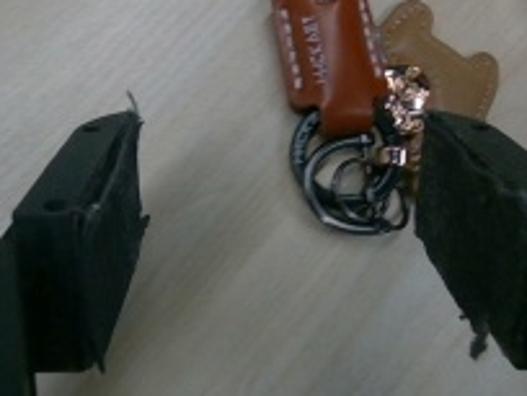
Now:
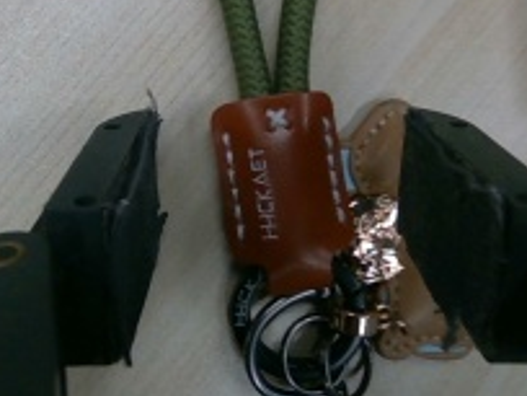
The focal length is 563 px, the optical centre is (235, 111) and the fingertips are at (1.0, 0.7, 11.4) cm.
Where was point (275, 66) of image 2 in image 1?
out of view
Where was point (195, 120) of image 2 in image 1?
[256, 8]
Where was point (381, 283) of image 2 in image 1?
[411, 135]
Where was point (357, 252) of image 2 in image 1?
[390, 105]
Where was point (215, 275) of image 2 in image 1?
[275, 127]
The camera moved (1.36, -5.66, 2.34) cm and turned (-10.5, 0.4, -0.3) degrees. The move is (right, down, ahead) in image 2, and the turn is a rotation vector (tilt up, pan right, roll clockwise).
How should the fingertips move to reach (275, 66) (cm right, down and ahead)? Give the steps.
Match in image 1: out of view, so can't triangulate
Depth by eye: about 12.2 cm
Right of the camera = (x - centre x) * depth / focal length = (275 - 235) * 12.2 / 563 = 0.9 cm
Down from the camera = (y - centre y) * depth / focal length = (66 - 111) * 12.2 / 563 = -1.0 cm
Offset = (right, down, depth) - fingertips = (0.9, -1.0, 12.2) - (1.0, 0.7, 11.4) = (-0.1, -1.7, 0.8) cm
Between the fingers? maybe
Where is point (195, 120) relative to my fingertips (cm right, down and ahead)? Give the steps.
Match in image 1: (256, 8)
Lens distortion: small
With the camera's turn undone = (256, 8) rotated by (10.5, -0.4, 0.3) degrees = (254, -103)
Parallax in y = -103 - 120 = -223 px
Pixels from centre = -103 - 111 = -214 px
Depth = (focal length * move down - pixels from centre * move ahead) / parallax = (563 * (-5.66) - (-214) * 2.34) / (-223) = (-3186.58 - (-500.76)) / (-223) = -2685.82 / (-223) = 12.0 cm
Right of the camera = (x - centre x) * depth / focal length = (195 - 235) * 12.0 / 563 = -0.9 cm
Down from the camera = (y - centre y) * depth / focal length = (120 - 111) * 12.0 / 563 = 0.2 cm
Offset = (right, down, depth) - fingertips = (-0.9, 0.2, 12.0) - (1.0, 0.7, 11.4) = (-1.9, -0.5, 0.6) cm
Between the fingers? maybe
